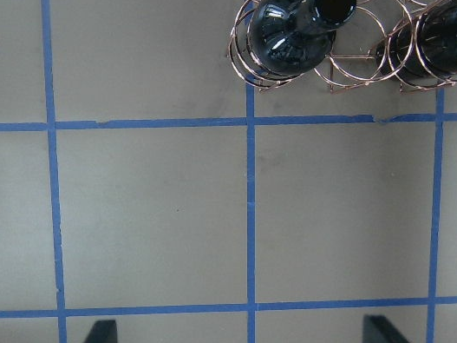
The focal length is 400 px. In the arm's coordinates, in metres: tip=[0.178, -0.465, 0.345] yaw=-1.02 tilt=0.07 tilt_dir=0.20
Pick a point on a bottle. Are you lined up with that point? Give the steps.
Bottle: pixel (295, 22)
Spot straight below the gripper: (211, 212)
Error right in the image ≈ 0.059 m
Error up in the image ≈ 0.165 m
Image right, in the arm's axes = (cos(yaw), sin(yaw)) = (cos(-1.02), sin(-1.02)) = (0.523, -0.852)
Image up, in the arm's axes = (-sin(yaw), cos(yaw)) = (0.852, 0.523)
Move = error right × image right + error up × image up = 0.059 × (0.523, -0.852) + 0.165 × (0.852, 0.523) = (0.171, 0.036) m
Goal = tip + move = (0.178, -0.465) + (0.171, 0.036) = (0.349, -0.429) m
Length of the move = √(0.171² + 0.036²) = 0.175 m
Lined up (within 0.02 m)? 0.175 ≥ 0.02, so no
